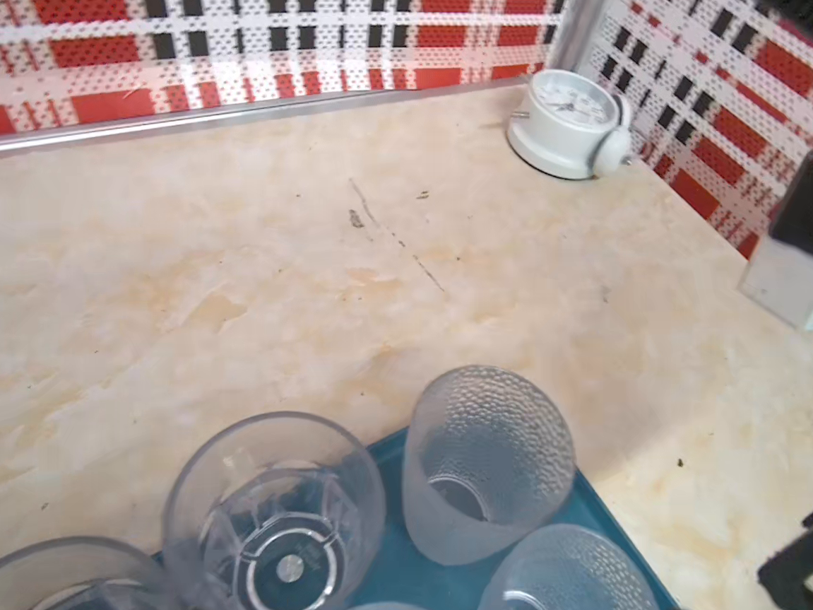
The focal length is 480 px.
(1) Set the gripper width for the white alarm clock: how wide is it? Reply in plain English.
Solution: 120 mm or so.
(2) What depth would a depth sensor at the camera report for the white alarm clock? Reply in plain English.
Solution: Around 488 mm.
